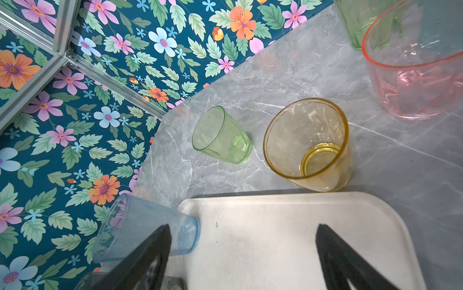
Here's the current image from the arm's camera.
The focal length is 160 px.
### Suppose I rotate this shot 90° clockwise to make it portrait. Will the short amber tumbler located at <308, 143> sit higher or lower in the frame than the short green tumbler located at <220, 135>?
lower

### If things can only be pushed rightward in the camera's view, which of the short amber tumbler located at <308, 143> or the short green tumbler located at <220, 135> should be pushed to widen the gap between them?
the short amber tumbler

